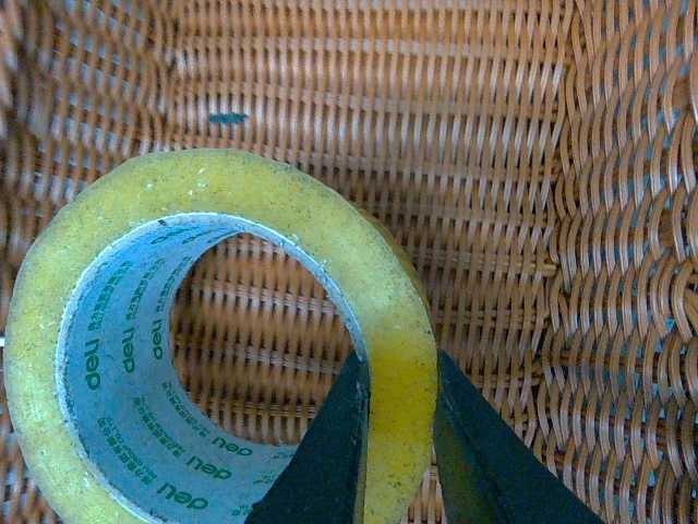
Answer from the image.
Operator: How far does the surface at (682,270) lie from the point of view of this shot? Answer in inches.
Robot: About 5.0 inches.
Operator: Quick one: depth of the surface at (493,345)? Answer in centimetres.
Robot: The depth is 16.8 centimetres.
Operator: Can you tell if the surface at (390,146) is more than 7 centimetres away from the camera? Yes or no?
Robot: Yes.
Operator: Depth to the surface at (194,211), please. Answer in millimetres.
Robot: The surface at (194,211) sits about 94 millimetres away.
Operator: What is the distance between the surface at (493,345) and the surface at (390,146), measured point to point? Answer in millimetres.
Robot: About 89 millimetres.
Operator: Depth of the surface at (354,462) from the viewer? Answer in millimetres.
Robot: Estimated at 68 millimetres.
